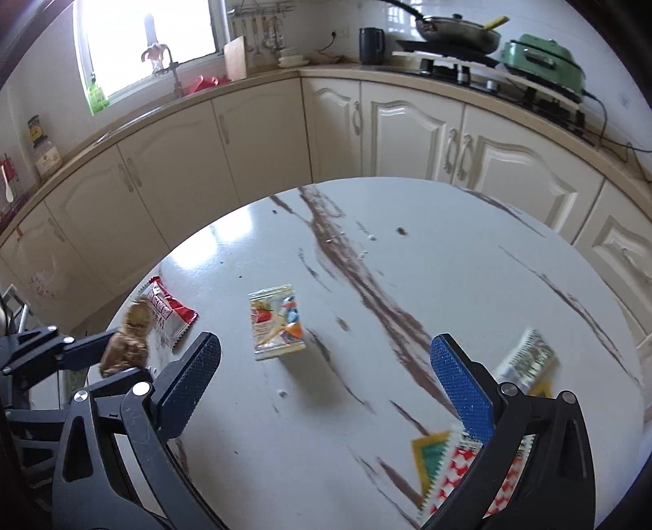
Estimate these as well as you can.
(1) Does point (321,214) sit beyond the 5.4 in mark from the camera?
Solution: yes
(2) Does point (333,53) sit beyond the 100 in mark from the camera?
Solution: no
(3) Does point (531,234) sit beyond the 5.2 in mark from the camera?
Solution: yes
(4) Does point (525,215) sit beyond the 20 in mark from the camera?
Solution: no
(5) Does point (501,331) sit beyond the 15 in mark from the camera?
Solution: no
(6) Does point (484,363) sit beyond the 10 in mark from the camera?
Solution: no
